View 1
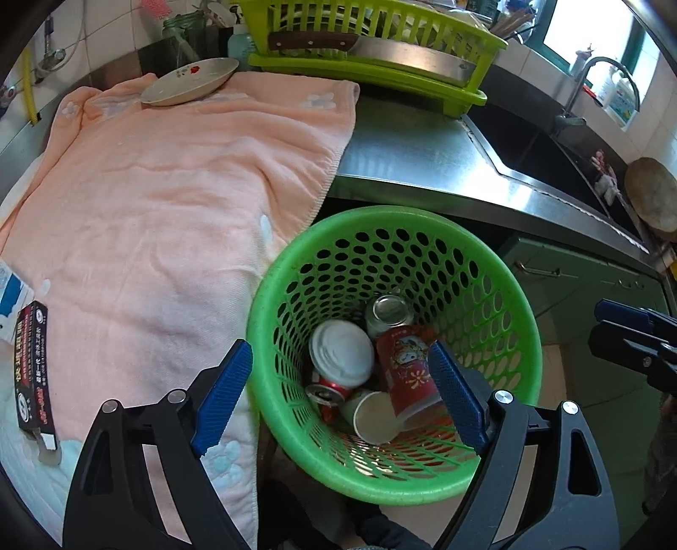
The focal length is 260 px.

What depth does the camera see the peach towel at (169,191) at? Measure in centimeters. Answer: 18.7 centimeters or so.
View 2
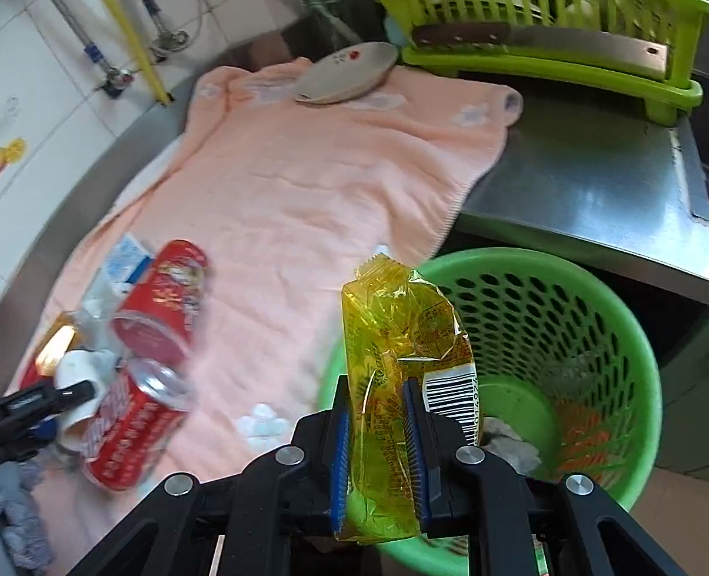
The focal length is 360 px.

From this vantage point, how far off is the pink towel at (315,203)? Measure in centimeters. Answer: Maybe 36.3 centimeters.
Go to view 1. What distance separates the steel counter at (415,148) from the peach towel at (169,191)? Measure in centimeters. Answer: About 27.1 centimeters apart.
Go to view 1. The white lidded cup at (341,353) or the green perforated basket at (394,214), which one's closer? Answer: The green perforated basket is the nearer one.
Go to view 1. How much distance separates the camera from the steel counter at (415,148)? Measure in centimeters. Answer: Maybe 28.1 centimeters.
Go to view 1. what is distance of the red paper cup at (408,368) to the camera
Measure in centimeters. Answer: Its depth is about 26.3 centimeters.
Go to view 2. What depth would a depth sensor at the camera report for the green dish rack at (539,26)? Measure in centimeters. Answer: Depth: 27.1 centimeters.
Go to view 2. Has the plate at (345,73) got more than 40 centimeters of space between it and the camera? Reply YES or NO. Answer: YES
